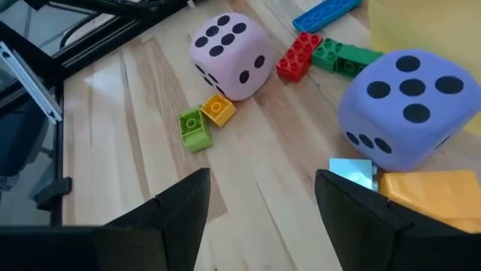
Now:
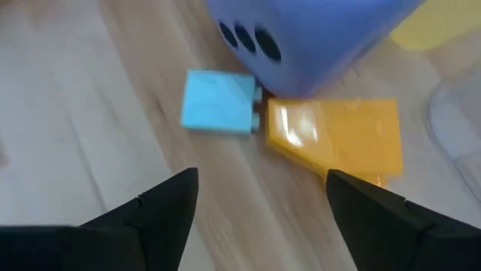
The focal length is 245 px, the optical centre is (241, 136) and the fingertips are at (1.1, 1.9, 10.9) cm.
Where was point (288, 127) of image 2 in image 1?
[400, 190]
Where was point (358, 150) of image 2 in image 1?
[450, 203]
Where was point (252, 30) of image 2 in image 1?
[372, 138]
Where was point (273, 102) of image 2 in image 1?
[388, 175]
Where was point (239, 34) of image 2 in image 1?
[362, 139]
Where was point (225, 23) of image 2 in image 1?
[352, 133]
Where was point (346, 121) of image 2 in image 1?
[438, 186]
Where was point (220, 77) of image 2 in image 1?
[350, 162]
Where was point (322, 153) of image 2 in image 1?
[424, 205]
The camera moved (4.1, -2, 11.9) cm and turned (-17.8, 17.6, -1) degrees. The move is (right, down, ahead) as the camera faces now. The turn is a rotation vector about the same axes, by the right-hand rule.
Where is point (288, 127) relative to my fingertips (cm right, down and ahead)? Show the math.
Match in image 1: (400, 190)
Lens distortion: small, but the parallax is too slight for a reliable depth
Estimated depth ≈ 11.8 cm
Right of the camera = (x − centre x) × depth / focal length = (288 − 241) × 11.8 / 245 = 2.3 cm
Down from the camera = (y − centre y) × depth / focal length = (127 − 136) × 11.8 / 245 = -0.4 cm
From the fingertips = (right, down, depth) − fingertips = (2.3, -0.4, 11.8) − (1.1, 1.9, 10.9) = (1.2, -2.3, 0.9) cm
Between the fingers? no
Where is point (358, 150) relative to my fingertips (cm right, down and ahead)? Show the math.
Match in image 1: (450, 203)
Lens distortion: small
With the camera's turn undone = (450, 203) rotated by (17.8, -17.6, 1) degrees = (340, 122)
Parallax in y = 122 − 150 = -28 px
Pixels from centre = 122 − 136 = -14 px
Depth = (focal length × move down − pixels from centre × move ahead) / parallax = (245 × (-2) − (-14) × 11.9) / (-28) = (-490 − (-166.6)) / (-28) = -323.4 / (-28) = 11.5 cm
Right of the camera = (x − centre x) × depth / focal length = (358 − 241) × 11.5 / 245 = 5.5 cm
Down from the camera = (y − centre y) × depth / focal length = (150 − 136) × 11.5 / 245 = 0.7 cm
From the fingertips = (right, down, depth) − fingertips = (5.5, 0.7, 11.5) − (1.1, 1.9, 10.9) = (4.4, -1.2, 0.6) cm
Between the fingers? maybe
